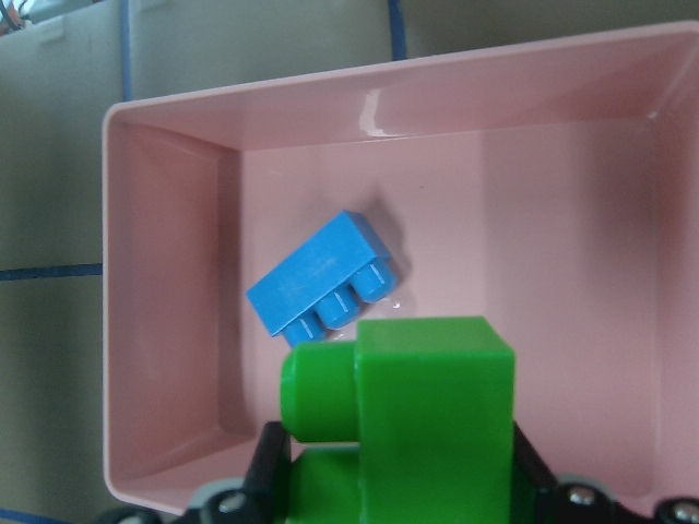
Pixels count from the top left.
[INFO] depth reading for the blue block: 33 cm
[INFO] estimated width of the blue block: 6 cm
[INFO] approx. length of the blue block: 10 cm
